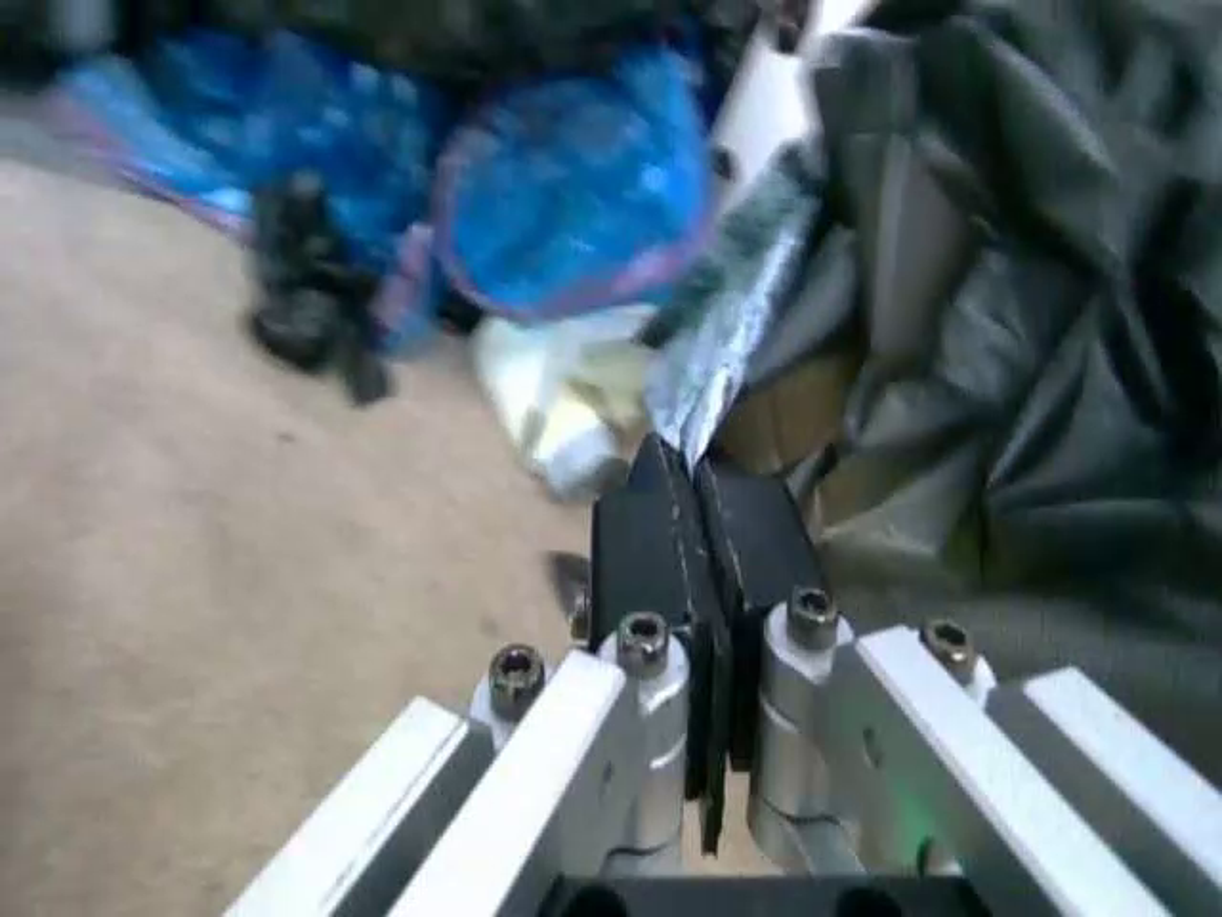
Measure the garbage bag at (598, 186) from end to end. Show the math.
Real size ≈ 27.1 cm
Endpoints: (438, 236), (706, 153)
Apparent size = √((706 − 438)² + (236 − 153)²) = 281 px
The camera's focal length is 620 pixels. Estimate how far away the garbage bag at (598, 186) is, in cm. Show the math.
Depth = focal length × real size / apparent size = 620 × 27.1 / 281 = 59.8 cm
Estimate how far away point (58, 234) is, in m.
0.481
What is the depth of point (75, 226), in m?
0.493
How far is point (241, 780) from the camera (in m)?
0.327
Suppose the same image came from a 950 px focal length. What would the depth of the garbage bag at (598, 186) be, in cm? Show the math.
Depth = focal length × real size / apparent size = 950 × 27.1 / 281 = 91.6 cm
